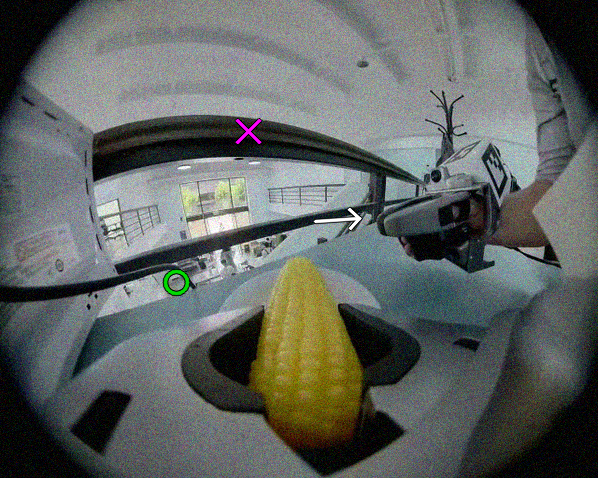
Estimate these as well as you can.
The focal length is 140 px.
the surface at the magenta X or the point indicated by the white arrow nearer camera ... The surface at the magenta X.
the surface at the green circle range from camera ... 15.9 ft.
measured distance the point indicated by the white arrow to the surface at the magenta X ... 11.4 ft.
